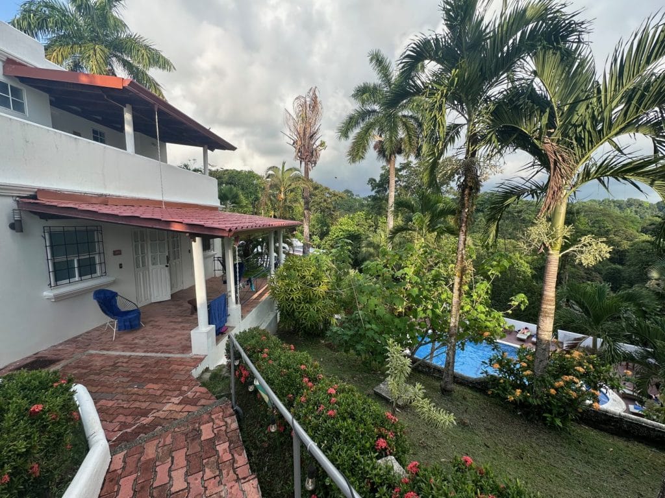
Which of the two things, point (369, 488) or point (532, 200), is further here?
point (532, 200)

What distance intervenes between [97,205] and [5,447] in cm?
566

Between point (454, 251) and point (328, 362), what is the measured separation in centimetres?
494

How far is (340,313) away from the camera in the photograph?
366 inches

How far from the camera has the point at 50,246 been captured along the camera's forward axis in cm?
593

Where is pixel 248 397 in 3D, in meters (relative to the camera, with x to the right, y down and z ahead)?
(-1.27, 2.26, 4.18)

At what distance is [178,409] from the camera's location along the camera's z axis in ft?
13.6

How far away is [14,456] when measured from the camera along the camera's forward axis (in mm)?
2143

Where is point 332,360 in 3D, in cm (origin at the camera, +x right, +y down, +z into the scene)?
(1, 309, 765)

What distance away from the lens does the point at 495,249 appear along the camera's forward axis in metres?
7.27

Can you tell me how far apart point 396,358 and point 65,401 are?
412 centimetres

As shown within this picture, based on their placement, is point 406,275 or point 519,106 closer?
point 519,106

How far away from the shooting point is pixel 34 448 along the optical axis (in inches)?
90.8

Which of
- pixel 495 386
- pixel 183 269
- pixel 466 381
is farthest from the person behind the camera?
pixel 183 269

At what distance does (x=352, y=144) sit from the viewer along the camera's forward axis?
1823 cm

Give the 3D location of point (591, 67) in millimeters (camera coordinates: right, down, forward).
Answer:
(4589, -3211, 4875)

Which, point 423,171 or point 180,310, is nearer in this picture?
point 423,171

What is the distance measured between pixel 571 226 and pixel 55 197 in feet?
33.9

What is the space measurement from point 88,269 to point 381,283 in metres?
7.45

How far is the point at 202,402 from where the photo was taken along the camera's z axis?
4.34 metres

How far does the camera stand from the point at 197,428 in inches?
149

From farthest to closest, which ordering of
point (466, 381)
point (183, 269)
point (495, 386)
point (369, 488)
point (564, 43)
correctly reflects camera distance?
point (183, 269) → point (466, 381) → point (495, 386) → point (564, 43) → point (369, 488)

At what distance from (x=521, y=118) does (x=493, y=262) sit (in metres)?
3.28
